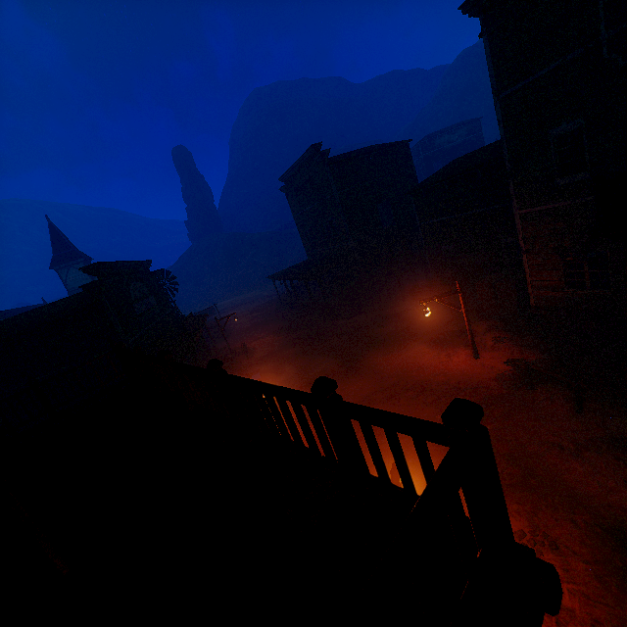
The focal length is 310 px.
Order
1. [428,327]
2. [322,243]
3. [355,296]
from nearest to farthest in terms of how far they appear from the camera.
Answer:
[428,327] → [355,296] → [322,243]

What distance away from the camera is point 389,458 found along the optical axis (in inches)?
370

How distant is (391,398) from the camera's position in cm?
1227

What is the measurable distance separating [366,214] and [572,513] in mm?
22719

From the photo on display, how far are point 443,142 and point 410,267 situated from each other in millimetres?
40666

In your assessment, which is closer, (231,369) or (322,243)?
(231,369)

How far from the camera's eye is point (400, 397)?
12.1m

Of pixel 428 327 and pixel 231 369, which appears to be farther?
pixel 231 369

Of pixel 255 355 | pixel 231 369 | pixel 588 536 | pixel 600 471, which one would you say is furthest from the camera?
pixel 255 355

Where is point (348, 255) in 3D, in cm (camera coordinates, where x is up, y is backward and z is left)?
(474, -2550, -283)

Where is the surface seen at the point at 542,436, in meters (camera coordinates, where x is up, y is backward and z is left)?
(-3.26, -8.31, -6.07)

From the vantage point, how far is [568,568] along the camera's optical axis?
18.3ft

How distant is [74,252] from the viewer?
3981cm

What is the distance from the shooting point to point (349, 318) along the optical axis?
77.1 ft

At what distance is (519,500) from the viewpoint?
6980 millimetres

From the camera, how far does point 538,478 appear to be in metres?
7.29

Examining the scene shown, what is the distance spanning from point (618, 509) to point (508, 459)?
6.90ft

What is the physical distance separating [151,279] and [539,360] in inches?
901

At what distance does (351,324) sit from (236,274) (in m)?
51.0

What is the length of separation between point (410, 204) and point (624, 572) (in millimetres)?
25996

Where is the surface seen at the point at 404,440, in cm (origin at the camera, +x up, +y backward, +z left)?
(-400, -988, -286)

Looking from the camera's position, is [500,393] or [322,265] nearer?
[500,393]

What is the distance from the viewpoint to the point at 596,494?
258 inches
